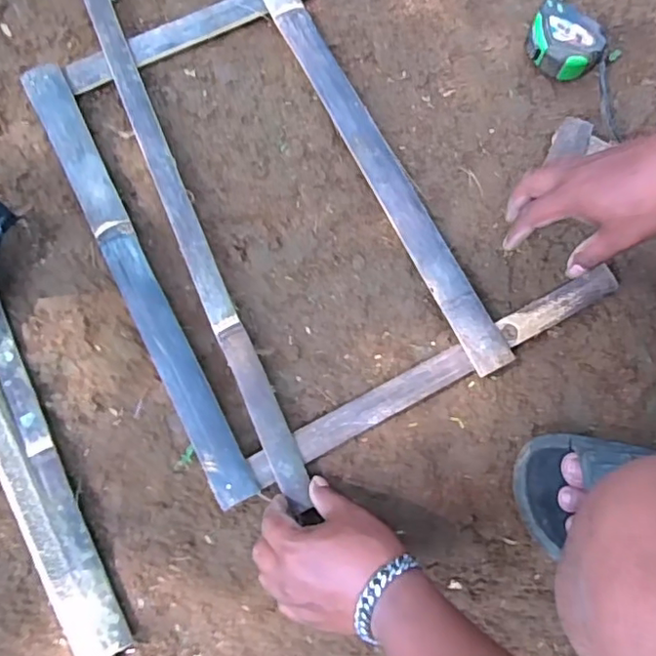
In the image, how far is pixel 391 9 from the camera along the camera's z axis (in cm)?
63.3

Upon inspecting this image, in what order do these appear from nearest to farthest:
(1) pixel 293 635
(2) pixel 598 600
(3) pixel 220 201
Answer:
1. (2) pixel 598 600
2. (1) pixel 293 635
3. (3) pixel 220 201

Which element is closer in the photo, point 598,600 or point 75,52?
point 598,600

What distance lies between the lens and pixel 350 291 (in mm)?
574

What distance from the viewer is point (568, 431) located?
0.541 m

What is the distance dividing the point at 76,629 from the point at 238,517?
15.8 centimetres

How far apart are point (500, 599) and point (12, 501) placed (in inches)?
17.37

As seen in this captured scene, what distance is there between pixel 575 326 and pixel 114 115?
0.515m

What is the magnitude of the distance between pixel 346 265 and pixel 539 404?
0.231 meters

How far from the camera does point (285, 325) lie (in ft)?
1.870

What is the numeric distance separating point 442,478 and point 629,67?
1.591ft

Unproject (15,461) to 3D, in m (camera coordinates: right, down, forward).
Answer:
(-0.277, 0.118, 0.545)

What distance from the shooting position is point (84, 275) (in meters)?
0.583

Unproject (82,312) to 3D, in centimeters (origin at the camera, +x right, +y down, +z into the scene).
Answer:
(-23.2, -1.5, 57.4)

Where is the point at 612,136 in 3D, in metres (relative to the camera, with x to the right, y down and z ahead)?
(0.300, -0.202, 0.588)

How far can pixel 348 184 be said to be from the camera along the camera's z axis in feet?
1.939

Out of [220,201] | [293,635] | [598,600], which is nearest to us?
[598,600]

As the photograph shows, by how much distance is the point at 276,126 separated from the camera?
0.603 m

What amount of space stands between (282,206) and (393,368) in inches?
7.75

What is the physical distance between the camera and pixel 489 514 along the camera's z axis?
532 mm

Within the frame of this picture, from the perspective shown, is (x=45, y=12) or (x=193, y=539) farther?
(x=45, y=12)

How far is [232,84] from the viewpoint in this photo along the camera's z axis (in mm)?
611
